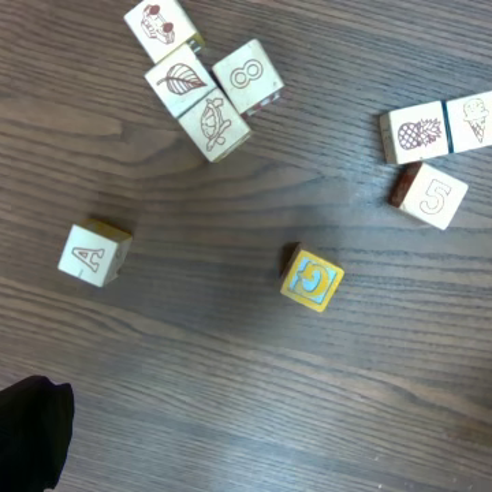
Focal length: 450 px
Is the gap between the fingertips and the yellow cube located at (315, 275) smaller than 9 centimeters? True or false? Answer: false
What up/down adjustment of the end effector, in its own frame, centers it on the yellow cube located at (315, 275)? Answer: 5.9 centimeters down
